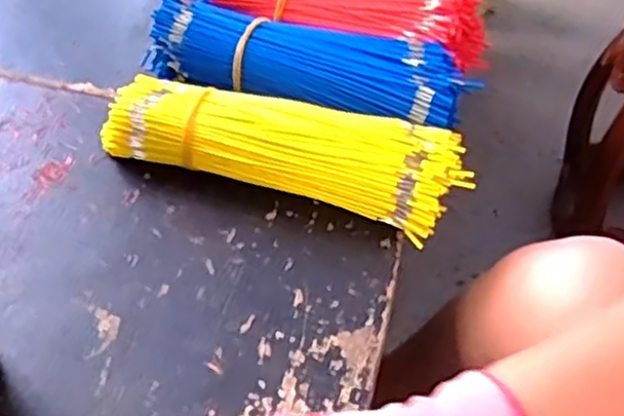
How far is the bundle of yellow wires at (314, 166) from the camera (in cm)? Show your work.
Edges: (129, 83), (475, 187)
Physical size ≈ 25.5 cm
Size in pixels = √((475 - 129)² + (187 - 83)²) = 361 px
Focal length ≈ 720 px
Distance = focal length × physical size / size in pixels = 720 × 25.5 / 361 = 50.9 cm
